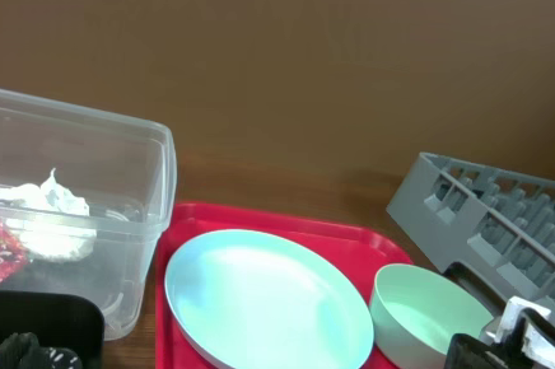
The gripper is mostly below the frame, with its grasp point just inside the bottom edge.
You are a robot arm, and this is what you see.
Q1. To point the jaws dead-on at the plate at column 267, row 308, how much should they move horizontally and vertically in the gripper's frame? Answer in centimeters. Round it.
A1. Right: 2 centimeters; down: 17 centimeters

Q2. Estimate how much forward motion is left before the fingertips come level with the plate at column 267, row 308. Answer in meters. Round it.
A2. Around 0.22 meters

